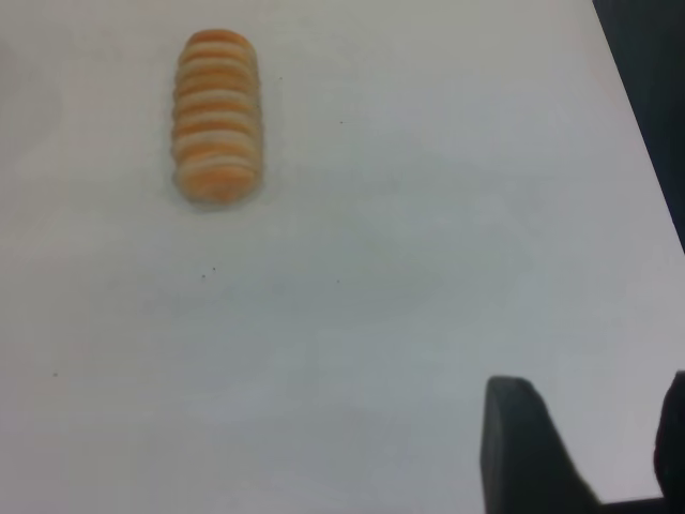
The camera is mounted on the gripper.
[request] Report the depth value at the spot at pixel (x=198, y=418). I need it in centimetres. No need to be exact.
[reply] 42
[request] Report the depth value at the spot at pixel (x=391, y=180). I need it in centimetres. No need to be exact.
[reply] 50
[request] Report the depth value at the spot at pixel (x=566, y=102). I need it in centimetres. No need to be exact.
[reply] 54
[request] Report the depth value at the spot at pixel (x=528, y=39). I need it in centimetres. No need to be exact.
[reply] 57
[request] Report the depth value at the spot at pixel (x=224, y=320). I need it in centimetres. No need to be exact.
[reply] 45
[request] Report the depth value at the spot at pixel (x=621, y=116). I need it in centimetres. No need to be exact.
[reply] 54
